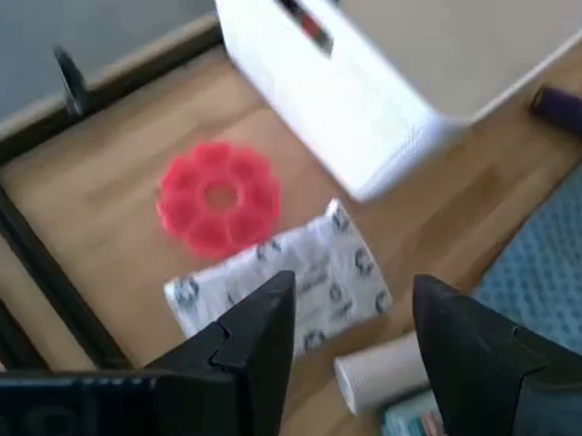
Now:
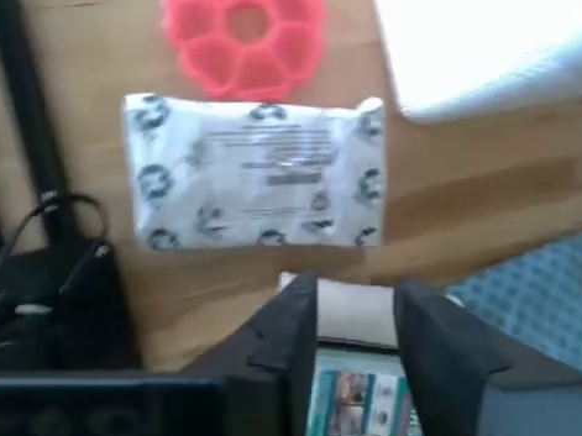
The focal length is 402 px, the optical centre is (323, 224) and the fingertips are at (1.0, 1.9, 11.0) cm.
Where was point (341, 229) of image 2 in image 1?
[360, 304]
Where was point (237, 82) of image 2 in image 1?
[232, 239]
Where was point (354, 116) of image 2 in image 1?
[327, 220]
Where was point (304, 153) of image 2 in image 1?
[306, 264]
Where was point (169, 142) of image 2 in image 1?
[209, 305]
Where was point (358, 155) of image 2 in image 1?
[344, 245]
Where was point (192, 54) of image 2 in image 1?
[191, 237]
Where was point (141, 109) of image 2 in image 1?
[179, 293]
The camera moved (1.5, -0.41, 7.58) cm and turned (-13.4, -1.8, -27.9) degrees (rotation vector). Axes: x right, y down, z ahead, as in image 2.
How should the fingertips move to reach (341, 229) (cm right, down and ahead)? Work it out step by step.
Same point in image 1: (360, 304)
Lens distortion: small
Corrected for the turn = (360, 304) rotated by (13.4, 1.8, 27.9) degrees = (353, 223)
Shift in x = 353 − 341 = 12 px
Pixels from centre = 353 − 323 = 30 px
Depth = (focal length × move right − pixels from centre × move ahead) ÷ shift = (402 × 1.5 − 30 × 7.58) ÷ 12 = (603 − 227.4) ÷ 12 = 375.6 ÷ 12 = 31.3 cm
Right of the camera = (x − centre x) × depth ÷ focal length = (341 − 323) × 31.3 ÷ 402 = 1.4 cm
Down from the camera = (y − centre y) × depth ÷ focal length = (229 − 224) × 31.3 ÷ 402 = 0.4 cm
From the fingertips = (right, down, depth) − fingertips = (1.4, 0.4, 31.3) − (1.0, 1.9, 11.0) = (0.4, -1.5, 20.3) cm
Between the fingers? no
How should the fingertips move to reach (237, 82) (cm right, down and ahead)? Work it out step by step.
Same point in image 1: (232, 239)
Lens distortion: small
Corrected for the turn = (232, 239) rotated by (13.4, 1.8, 27.9) degrees = (269, 105)
Shift in x = 269 − 237 = 32 px
Pixels from centre = 269 − 323 = -54 px
Depth = (focal length × move right − pixels from centre × move ahead) ÷ shift = (402 × 1.5 − (-54) × 7.58) ÷ 32 = (603 − (-409.32)) ÷ 32 = 1012.32 ÷ 32 = 31.6 cm
Right of the camera = (x − centre x) × depth ÷ focal length = (237 − 323) × 31.6 ÷ 402 = -6.8 cm
Down from the camera = (y − centre y) × depth ÷ focal length = (82 − 224) × 31.6 ÷ 402 = -11.2 cm
From the fingertips = (right, down, depth) − fingertips = (-6.8, -11.2, 31.6) − (1.0, 1.9, 11.0) = (-7.8, -13.1, 20.6) cm
Between the fingers? no
